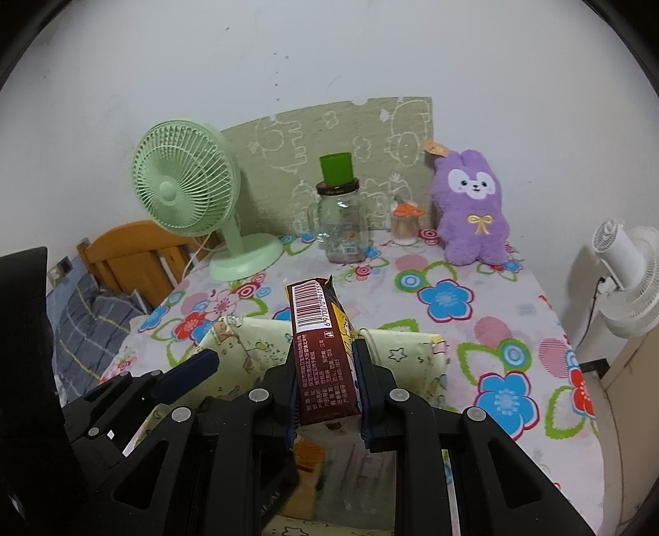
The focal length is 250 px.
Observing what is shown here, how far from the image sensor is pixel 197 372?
0.146 m

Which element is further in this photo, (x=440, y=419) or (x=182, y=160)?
(x=182, y=160)

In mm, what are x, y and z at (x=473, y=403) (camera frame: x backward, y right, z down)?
(-200, 145, 120)

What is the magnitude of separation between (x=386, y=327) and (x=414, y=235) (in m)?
0.226

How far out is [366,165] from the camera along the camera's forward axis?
468 mm

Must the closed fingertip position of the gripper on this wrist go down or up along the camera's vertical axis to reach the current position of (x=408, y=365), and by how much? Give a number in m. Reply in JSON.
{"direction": "down", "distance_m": 0.028}

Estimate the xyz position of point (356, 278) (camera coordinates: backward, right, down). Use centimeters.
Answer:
(-40.6, 4.7, -0.6)

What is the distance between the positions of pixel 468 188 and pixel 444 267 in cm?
14.2

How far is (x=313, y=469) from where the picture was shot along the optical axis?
0.478ft

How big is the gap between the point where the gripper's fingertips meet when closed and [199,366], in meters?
0.091

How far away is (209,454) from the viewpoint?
65 mm

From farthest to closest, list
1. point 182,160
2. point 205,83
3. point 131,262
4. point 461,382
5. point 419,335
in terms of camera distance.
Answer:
point 131,262
point 205,83
point 182,160
point 461,382
point 419,335

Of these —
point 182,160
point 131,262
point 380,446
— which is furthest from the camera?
point 131,262

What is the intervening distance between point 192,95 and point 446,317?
2.255 feet

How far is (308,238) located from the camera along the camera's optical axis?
22.03 inches

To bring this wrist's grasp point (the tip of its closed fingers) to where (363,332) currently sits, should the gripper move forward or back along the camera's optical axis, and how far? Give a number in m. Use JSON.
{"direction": "forward", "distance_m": 0.053}

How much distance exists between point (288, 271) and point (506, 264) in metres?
0.398

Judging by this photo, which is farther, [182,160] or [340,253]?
[340,253]

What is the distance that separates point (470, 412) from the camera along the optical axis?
64 millimetres

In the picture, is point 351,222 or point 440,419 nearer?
point 440,419

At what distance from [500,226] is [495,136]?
0.202 meters

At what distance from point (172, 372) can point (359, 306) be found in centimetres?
26.5

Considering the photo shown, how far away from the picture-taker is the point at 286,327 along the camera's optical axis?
0.202 metres

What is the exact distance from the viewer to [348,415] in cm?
7.4

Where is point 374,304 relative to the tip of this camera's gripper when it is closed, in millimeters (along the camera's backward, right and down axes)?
(-221, 64, -6)

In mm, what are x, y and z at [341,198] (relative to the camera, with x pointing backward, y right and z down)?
(-382, 22, -132)

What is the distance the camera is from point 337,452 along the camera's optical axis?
0.584ft
